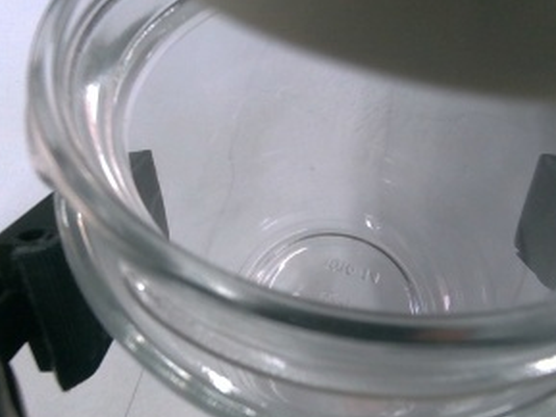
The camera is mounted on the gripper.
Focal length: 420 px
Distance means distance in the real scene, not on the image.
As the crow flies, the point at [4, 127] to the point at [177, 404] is 18.8 centimeters.
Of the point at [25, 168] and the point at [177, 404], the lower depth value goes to the point at [177, 404].
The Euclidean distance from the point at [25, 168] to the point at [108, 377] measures 12.7 centimeters.
